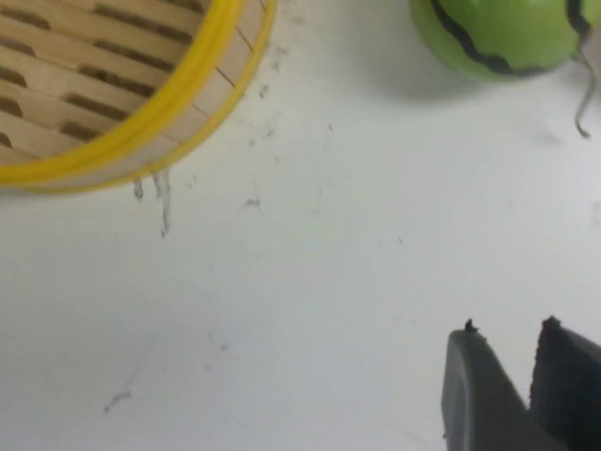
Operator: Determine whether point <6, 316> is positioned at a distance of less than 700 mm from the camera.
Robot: yes
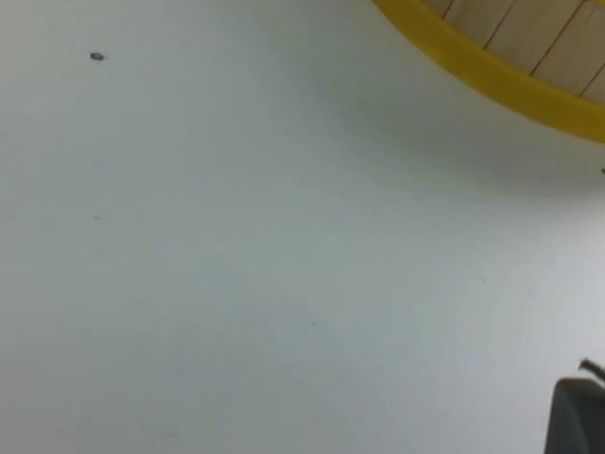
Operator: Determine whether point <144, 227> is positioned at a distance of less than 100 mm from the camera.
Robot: no
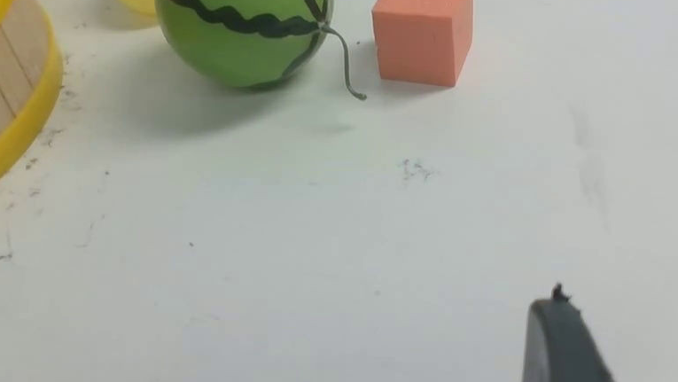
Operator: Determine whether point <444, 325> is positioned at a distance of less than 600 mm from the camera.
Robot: yes
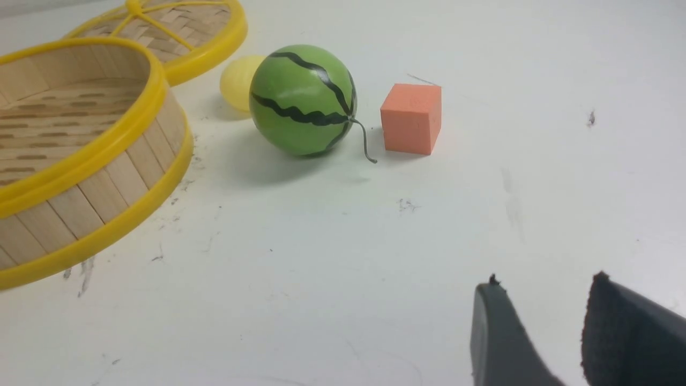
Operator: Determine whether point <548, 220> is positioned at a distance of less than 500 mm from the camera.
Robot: yes
